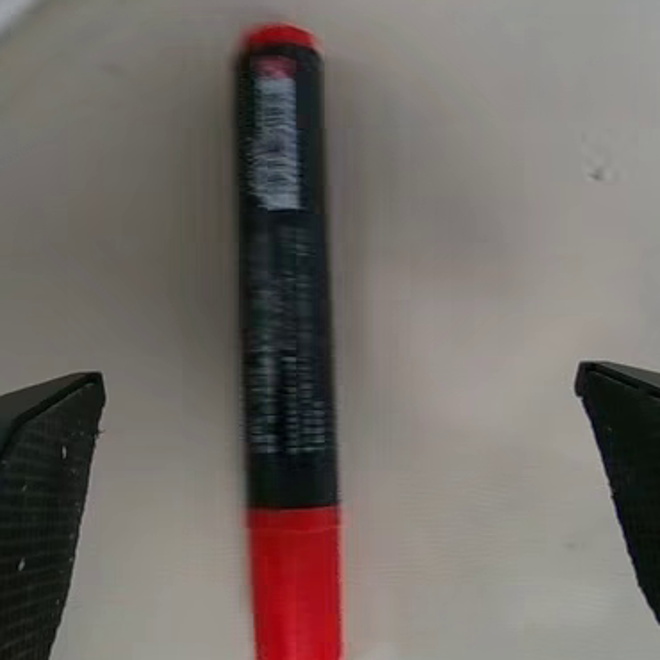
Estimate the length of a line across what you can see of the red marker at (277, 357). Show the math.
Real size ≈ 1.8 cm
Edge pixels: (242, 359), (333, 356)
Size in pixels = sqrt((333 - 242)^2 + (359 - 356)^2) = 91 px
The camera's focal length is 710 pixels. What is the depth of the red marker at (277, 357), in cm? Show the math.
Depth = focal length * real size / size in pixels = 710 * 1.8 / 91 = 14.0 cm
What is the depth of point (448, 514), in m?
0.140
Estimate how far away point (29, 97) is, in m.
0.146
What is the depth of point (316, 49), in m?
0.148
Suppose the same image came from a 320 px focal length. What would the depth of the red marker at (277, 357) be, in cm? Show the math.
Depth = focal length * real size / size in pixels = 320 * 1.8 / 91 = 6.3 cm
